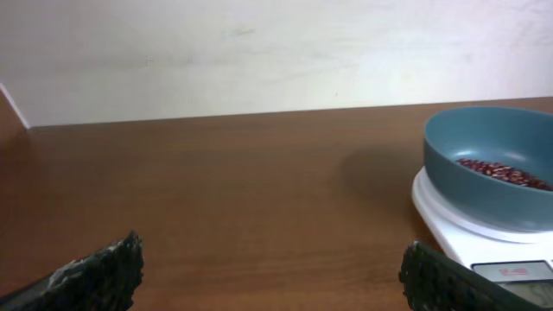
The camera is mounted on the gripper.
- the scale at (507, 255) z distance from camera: 25.7 cm
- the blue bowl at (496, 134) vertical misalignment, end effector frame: 5.5 cm down
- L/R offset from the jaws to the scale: 21.4 cm right
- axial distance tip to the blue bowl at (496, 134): 25.1 cm
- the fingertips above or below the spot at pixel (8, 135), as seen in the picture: below
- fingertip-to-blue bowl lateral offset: 27.2 cm right
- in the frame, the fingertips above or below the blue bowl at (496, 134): below
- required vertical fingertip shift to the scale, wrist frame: 12.3 cm down
